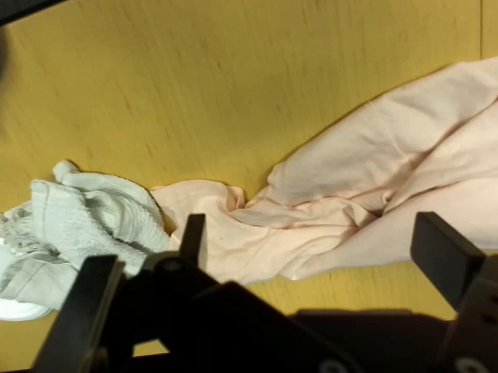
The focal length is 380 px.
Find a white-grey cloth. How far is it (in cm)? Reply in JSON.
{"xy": [90, 214], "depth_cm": 36.6}
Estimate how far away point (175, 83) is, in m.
0.332
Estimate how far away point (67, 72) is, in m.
0.334
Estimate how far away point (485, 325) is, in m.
0.082
